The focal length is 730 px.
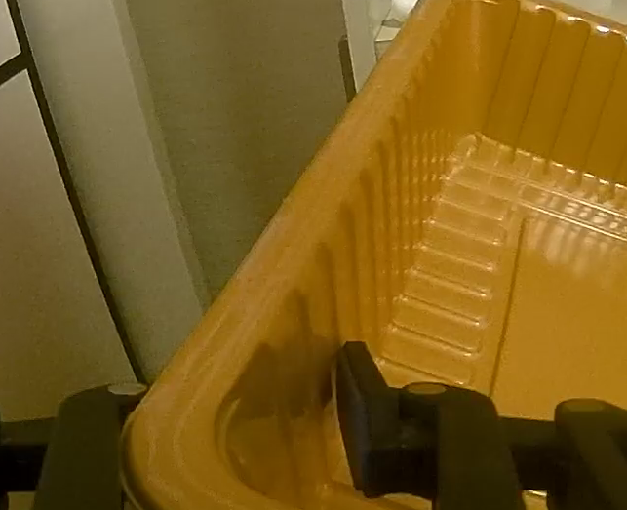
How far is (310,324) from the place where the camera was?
14.8 centimetres

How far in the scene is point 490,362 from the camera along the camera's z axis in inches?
8.76

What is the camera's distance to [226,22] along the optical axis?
1.429 feet

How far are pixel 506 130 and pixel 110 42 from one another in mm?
241

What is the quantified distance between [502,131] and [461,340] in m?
0.123

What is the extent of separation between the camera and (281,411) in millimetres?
138

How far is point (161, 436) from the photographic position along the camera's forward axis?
4.19 inches

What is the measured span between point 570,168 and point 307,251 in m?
0.204

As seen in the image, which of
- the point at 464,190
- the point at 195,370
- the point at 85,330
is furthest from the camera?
the point at 85,330

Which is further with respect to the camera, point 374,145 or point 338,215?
point 374,145

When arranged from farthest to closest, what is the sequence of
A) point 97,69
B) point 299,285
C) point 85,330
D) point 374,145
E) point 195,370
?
point 85,330, point 97,69, point 374,145, point 299,285, point 195,370

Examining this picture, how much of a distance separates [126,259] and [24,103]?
137 millimetres

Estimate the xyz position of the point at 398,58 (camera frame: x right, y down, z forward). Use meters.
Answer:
(0.027, -0.060, 0.219)

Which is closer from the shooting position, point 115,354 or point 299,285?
point 299,285

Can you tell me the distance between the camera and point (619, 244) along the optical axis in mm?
276

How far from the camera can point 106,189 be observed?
0.469 metres

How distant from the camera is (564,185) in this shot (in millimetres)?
302

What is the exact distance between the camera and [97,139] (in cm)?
44.9

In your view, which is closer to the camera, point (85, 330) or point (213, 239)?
point (85, 330)

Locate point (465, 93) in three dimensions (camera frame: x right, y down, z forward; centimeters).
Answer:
(6.5, -6.8, 30.1)

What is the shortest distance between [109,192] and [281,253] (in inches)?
13.87

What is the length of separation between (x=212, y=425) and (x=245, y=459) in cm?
1.5

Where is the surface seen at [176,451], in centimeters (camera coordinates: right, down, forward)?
(-2.0, 3.0, 10.5)
